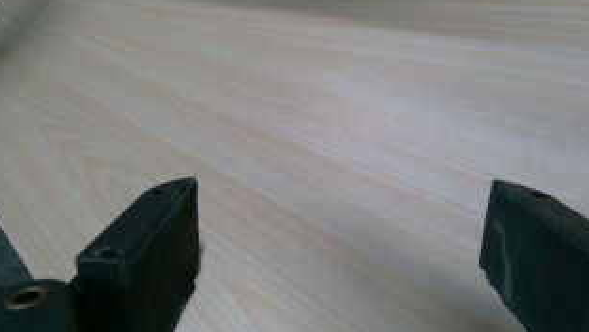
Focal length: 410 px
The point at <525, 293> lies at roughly 8 centimetres from the camera.
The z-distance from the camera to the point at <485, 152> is 15 centimetres.
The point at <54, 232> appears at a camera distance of 25 centimetres.
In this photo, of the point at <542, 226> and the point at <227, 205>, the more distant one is the point at <227, 205>.
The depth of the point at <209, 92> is 24 centimetres.
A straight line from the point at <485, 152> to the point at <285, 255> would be 8 centimetres long.
